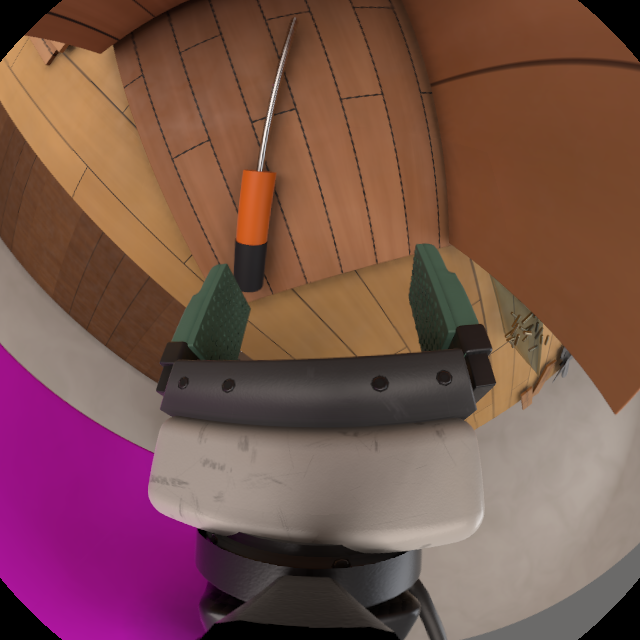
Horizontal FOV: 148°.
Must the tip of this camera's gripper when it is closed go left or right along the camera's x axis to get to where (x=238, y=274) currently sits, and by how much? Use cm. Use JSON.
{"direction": "left", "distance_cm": 9.6}

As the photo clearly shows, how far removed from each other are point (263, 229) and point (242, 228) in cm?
2.3

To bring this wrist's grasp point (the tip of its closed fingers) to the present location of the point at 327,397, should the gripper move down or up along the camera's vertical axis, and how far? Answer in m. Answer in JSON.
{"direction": "down", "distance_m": 0.042}

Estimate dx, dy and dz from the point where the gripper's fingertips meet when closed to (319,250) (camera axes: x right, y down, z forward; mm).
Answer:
(-2, -67, 178)

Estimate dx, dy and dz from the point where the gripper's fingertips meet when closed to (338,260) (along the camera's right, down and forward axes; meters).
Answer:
(0.023, -0.057, 0.190)

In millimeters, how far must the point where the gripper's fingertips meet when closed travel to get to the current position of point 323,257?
194

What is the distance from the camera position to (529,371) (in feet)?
2.19

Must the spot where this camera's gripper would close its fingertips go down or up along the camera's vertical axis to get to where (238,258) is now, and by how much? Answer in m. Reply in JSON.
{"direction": "up", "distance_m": 0.048}

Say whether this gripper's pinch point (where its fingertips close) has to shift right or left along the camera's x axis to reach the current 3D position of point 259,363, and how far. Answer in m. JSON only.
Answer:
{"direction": "left", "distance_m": 0.019}

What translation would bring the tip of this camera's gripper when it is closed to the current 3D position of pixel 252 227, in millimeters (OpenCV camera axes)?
(-72, -76, 113)

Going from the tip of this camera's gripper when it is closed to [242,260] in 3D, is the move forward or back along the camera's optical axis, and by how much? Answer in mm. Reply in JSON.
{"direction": "forward", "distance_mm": 134}

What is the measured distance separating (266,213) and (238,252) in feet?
0.18

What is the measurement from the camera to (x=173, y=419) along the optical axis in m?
0.06

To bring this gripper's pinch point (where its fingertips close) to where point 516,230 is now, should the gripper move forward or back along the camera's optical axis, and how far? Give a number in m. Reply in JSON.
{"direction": "forward", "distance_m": 0.039}

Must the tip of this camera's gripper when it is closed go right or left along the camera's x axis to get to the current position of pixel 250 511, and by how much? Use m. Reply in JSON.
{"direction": "left", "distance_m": 0.017}

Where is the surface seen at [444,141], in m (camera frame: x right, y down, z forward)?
(0.149, -0.213, 0.215)

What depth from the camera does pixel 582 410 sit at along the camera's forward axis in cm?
133.6

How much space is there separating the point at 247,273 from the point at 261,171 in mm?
115

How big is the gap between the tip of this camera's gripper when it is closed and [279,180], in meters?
0.18

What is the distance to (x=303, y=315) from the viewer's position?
0.39m
